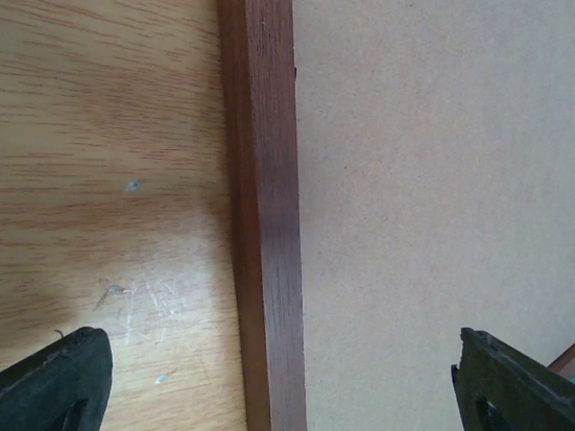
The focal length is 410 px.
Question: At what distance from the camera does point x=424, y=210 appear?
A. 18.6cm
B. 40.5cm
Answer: A.

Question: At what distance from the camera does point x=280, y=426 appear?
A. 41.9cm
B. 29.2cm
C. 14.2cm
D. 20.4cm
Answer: C.

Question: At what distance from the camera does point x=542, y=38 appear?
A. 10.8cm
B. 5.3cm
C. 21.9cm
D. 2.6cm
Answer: C.

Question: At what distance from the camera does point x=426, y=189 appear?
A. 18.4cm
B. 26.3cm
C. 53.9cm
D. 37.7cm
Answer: A.

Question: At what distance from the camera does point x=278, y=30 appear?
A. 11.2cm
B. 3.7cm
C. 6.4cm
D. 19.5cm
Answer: A.

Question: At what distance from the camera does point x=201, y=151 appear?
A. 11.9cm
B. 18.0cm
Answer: A.

